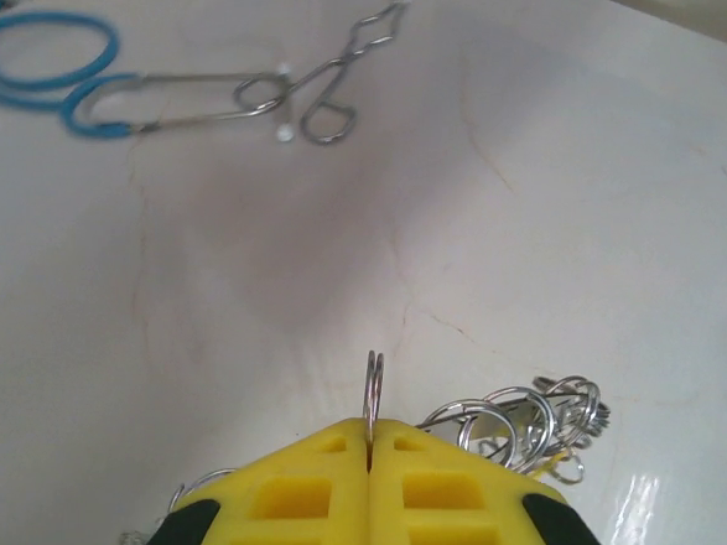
Q1. Does the gap between the lens and the surface at (414,436) exceed 0.05 m? Return a boolean.
A1. true

Q2. I need to know: is the surface at (707,300) over 0.1 m from the camera? Return a boolean.
A2. true

Q3. How far is the surface at (609,235) located from the metal clip at pixel (342,62) in metres?
A3. 0.266 m

Q4. What distance separates the surface at (580,143) from the camera in metres?
A4. 0.390 m

Q5. From where this photo was taken, how far away is the metal clip at pixel (342,62) in metres?
A5. 0.430 m

